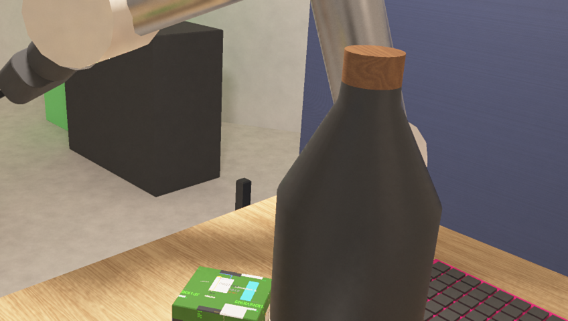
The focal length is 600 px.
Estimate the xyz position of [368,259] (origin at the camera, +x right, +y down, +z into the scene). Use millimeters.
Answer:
(40, 47, 287)

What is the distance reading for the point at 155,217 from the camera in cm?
216.9

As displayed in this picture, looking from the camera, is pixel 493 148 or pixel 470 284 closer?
pixel 470 284

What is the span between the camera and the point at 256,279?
608mm

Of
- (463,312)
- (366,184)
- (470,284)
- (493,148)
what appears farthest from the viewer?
(493,148)

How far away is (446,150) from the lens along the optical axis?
139.3cm

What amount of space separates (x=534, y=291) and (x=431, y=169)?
76.9 centimetres

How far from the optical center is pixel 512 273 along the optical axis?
0.711m

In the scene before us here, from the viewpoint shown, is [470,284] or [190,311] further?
[470,284]

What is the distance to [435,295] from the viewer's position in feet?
2.072

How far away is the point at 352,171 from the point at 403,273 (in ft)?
0.187

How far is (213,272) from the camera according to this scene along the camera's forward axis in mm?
616

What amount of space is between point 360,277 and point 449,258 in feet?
1.577

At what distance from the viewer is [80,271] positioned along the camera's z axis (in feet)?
2.170

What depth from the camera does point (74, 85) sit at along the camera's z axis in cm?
257.5

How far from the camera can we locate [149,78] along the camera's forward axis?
7.107ft

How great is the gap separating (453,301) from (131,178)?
1958 millimetres

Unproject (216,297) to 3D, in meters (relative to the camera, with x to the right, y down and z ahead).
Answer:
(-0.064, 0.131, 0.574)

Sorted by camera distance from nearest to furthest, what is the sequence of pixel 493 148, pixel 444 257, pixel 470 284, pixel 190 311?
pixel 190 311 < pixel 470 284 < pixel 444 257 < pixel 493 148

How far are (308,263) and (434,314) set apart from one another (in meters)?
0.347

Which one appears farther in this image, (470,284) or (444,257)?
(444,257)

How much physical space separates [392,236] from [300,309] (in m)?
0.064

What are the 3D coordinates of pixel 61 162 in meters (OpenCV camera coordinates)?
(-0.960, 0.010, 2.593)
